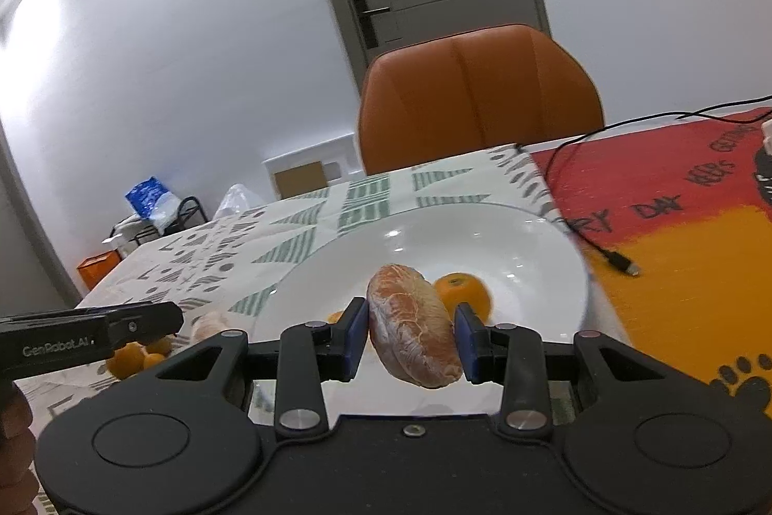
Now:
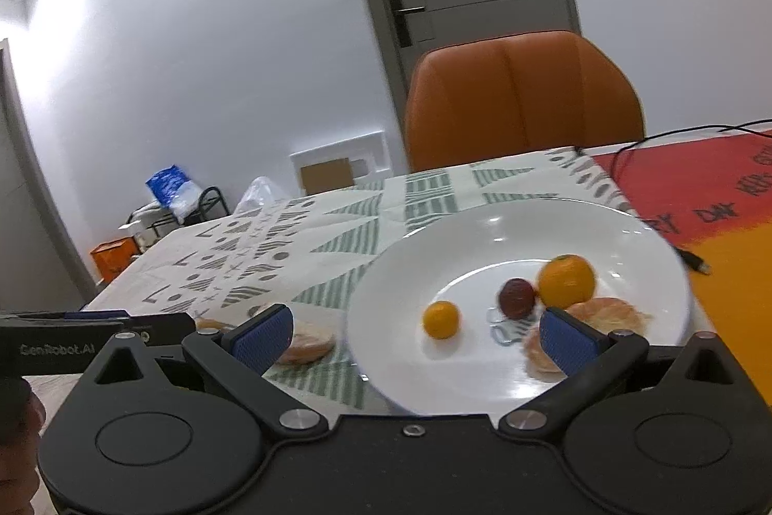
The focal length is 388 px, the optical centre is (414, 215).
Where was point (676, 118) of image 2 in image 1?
[644, 105]
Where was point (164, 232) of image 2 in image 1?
[146, 244]
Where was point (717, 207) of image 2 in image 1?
[661, 201]
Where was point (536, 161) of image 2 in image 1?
[476, 160]
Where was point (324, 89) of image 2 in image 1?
[294, 94]
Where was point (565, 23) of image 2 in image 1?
[532, 14]
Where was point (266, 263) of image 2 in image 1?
[213, 274]
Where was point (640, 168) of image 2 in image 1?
[584, 163]
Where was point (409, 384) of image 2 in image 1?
hidden
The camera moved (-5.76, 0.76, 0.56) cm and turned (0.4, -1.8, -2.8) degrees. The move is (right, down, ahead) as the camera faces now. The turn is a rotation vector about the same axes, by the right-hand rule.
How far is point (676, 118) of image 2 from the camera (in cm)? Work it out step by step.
Match in image 1: (644, 105)
Lens distortion: too large to triangulate
Estimated depth ≈ 93.1 cm
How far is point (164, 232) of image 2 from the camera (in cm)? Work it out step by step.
Match in image 1: (146, 244)
Lens distortion: too large to triangulate
Estimated depth ≈ 189.5 cm
